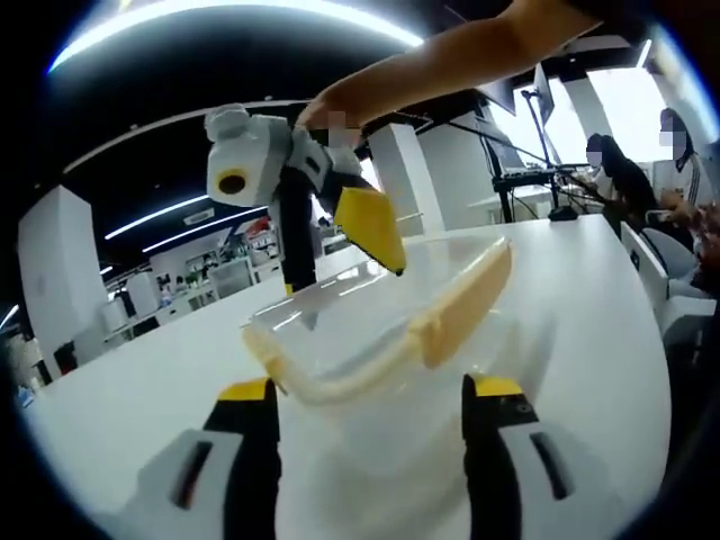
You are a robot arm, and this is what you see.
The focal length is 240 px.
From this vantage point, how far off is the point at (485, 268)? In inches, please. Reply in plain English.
Its depth is about 4.5 inches.
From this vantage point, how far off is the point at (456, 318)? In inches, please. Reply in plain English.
Its depth is about 3.6 inches.
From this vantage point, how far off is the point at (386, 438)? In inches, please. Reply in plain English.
Its depth is about 4.6 inches.
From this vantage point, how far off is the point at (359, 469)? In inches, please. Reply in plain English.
Its depth is about 3.8 inches.
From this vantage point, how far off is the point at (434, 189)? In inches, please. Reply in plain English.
Its depth is about 202.4 inches.
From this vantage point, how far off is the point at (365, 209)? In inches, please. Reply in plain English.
Its depth is about 4.6 inches.
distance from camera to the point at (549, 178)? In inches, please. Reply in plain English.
Close to 21.9 inches.
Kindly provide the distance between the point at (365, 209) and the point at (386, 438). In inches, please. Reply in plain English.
The distance is about 5.2 inches.
